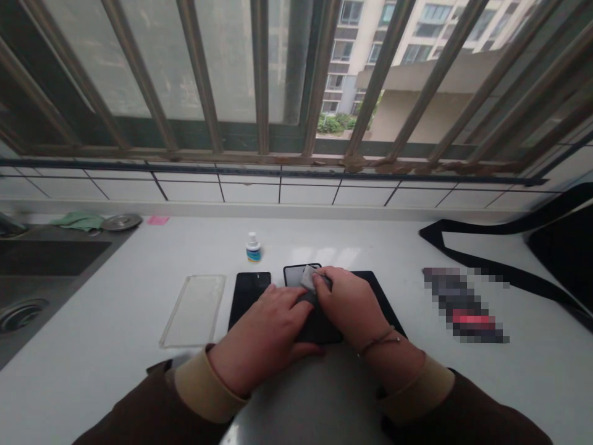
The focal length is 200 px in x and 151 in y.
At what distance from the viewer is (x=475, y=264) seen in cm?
50.0

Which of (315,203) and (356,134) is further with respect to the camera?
(315,203)

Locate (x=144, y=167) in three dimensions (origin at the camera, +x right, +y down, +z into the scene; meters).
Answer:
(-0.344, -0.166, 0.429)

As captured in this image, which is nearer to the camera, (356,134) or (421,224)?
(356,134)

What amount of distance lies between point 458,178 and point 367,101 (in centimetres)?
34.1

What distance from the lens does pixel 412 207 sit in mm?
588

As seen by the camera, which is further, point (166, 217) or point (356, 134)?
point (166, 217)

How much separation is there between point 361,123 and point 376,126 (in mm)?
2558

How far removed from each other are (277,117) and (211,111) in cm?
19.4

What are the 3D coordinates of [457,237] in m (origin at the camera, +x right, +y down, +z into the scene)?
(0.402, 0.050, 0.526)

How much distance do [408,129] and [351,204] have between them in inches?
9.76

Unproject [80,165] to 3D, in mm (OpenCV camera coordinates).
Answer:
(-487, -172, 416)

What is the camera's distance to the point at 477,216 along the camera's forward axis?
61.8cm

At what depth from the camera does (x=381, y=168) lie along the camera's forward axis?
484 mm

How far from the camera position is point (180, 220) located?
1.733 feet

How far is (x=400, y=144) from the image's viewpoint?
0.457m

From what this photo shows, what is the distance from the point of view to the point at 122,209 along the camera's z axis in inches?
19.59

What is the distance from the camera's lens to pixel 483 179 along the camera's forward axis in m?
0.528

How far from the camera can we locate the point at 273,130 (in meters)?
0.541

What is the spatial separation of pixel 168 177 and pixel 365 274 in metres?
0.534

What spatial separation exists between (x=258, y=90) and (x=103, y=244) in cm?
54.2
